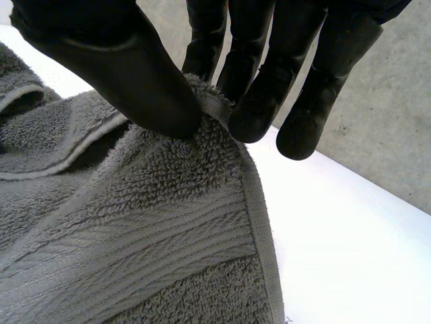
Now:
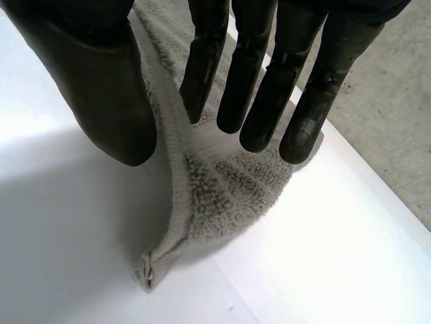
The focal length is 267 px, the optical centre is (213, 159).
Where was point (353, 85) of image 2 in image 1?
[348, 126]
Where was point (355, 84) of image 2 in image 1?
[349, 125]
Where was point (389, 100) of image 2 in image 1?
[386, 131]
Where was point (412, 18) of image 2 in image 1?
[376, 60]
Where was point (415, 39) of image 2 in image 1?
[387, 75]
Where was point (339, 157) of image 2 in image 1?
[357, 199]
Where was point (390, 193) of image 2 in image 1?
[423, 216]
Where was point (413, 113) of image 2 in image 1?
[412, 136]
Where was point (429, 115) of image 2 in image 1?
[428, 135]
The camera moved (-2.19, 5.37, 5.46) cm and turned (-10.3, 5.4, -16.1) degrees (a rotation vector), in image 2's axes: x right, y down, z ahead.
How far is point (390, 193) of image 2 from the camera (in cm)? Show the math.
Match in image 1: (423, 216)
Lens distortion: small
Corrected for the turn = (423, 216) rotated by (10.3, -5.4, 16.1) degrees = (364, 213)
Shift in x = 364 - 390 = -26 px
Pixels from centre = 364 - 213 = 151 px
Depth = (focal length * move right - pixels from centre * move ahead) / shift = (267 * (-2.19) - 151 * 5.46) / (-26) = (-584.73 - 824.46) / (-26) = -1409.19 / (-26) = 54.2 cm
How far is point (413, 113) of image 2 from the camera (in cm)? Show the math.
Match in image 1: (412, 136)
Lens distortion: small
Corrected for the turn = (412, 136) rotated by (10.3, -5.4, 16.1) degrees = (383, 141)
Shift in x = 383 - 413 = -30 px
Pixels from centre = 383 - 213 = 170 px
Depth = (focal length * move right - pixels from centre * move ahead) / shift = (267 * (-2.19) - 170 * 5.46) / (-30) = (-584.73 - 928.2) / (-30) = -1512.93 / (-30) = 50.4 cm
